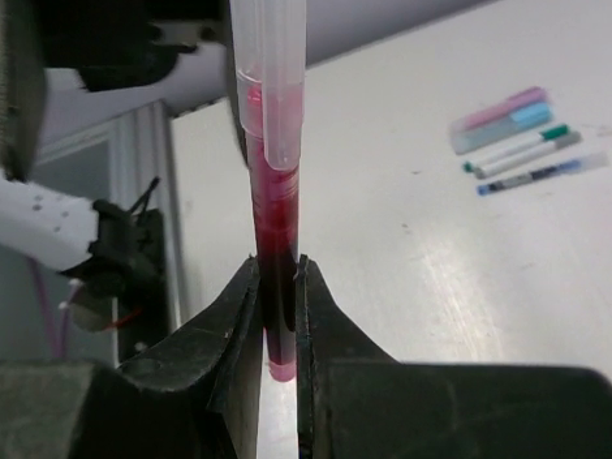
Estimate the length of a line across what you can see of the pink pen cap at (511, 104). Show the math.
Physical span ≈ 11.9 cm
Endpoints: (451, 128), (545, 91)
Span in the image = √((545 − 451)² + (128 − 91)²) = 101 px
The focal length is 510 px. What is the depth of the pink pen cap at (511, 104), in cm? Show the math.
Distance from the camera = focal length × physical span ÷ span in the image = 510 × 11.9 ÷ 101 = 60.1 cm
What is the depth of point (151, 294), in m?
0.623
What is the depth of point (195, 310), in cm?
62.0
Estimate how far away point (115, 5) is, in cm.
18.1
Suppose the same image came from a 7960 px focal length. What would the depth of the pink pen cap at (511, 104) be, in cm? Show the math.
Distance from the camera = focal length × physical span ÷ span in the image = 7960 × 11.9 ÷ 101 = 937.9 cm
